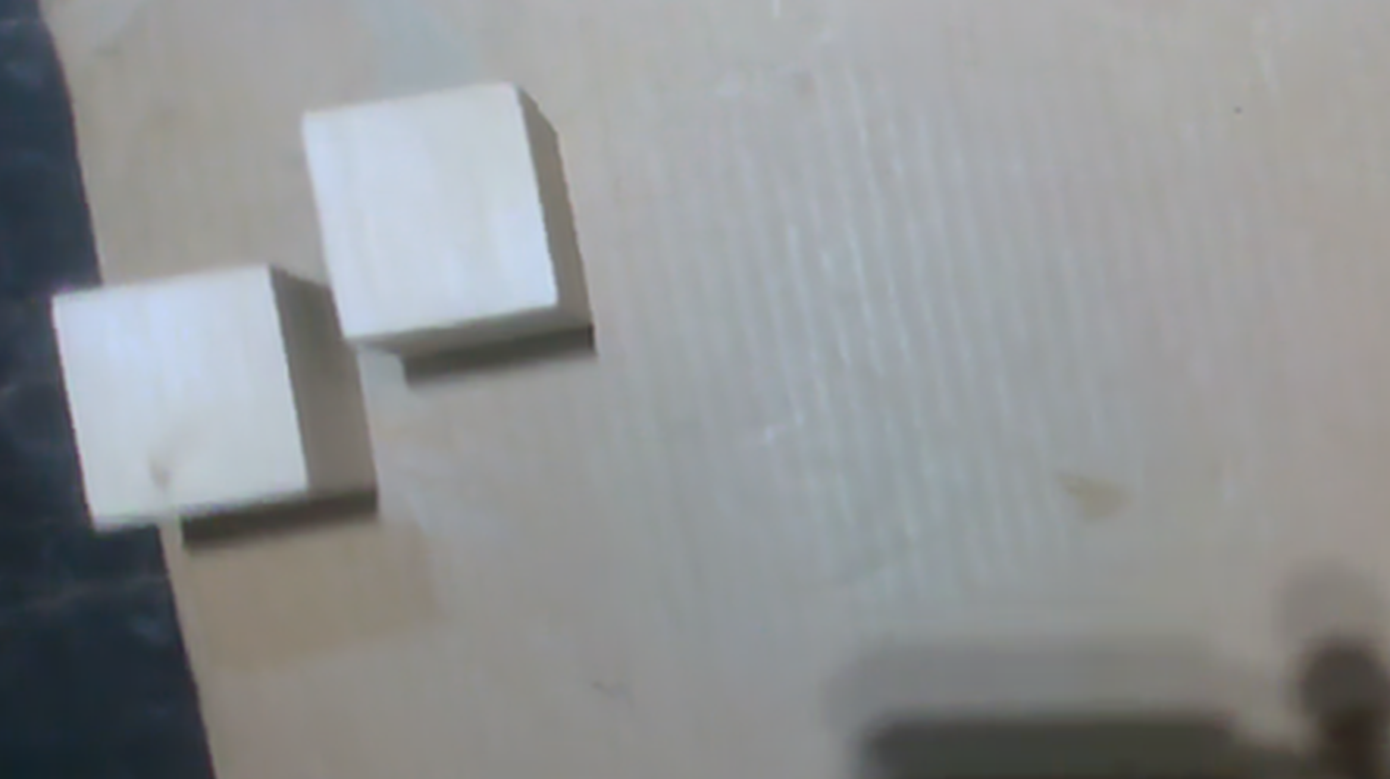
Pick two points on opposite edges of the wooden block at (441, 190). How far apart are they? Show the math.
True size ~ 5.5 cm
Endpoints: (426, 94), (465, 341)
Size in the image = sqrt((465 - 426)**2 + (341 - 94)**2) = 250 px
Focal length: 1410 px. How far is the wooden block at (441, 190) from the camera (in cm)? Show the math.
Distance = focal length * true size / size in the image = 1410 * 5.5 / 250 = 31.0 cm
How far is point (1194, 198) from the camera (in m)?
0.380
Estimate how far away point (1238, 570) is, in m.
0.382
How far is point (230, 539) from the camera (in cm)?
36.7
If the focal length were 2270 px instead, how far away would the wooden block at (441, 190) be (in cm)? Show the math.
Distance = focal length * true size / size in the image = 2270 * 5.5 / 250 = 49.9 cm
